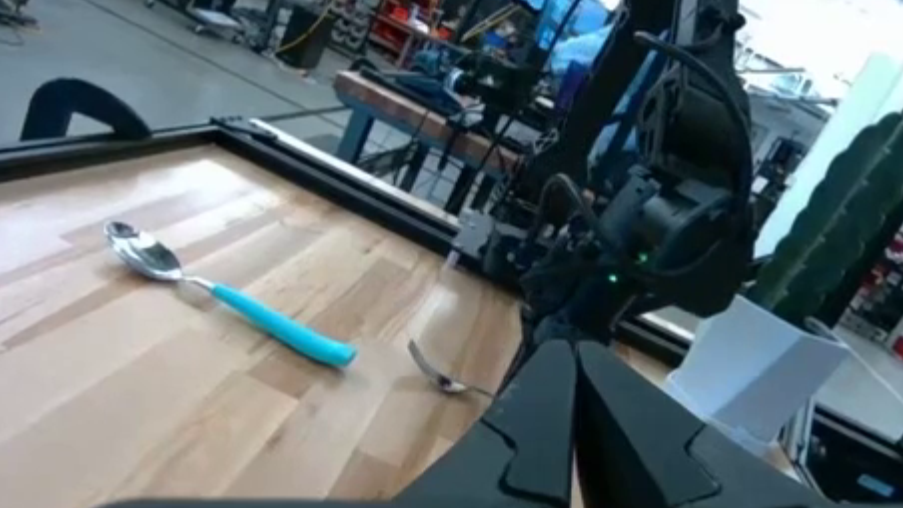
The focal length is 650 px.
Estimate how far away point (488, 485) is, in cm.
6.0
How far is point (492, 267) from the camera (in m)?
0.736
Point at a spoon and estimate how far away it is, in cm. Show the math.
Pixel: (144, 255)
Endpoints: (107, 235), (352, 358)
Span in the image = sqrt((352 - 107)^2 + (358 - 235)^2) = 274 px
Actual span: about 18.8 cm
Depth = focal length * actual span / span in the image = 650 * 18.8 / 274 = 44.6 cm
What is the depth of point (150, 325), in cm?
38.1
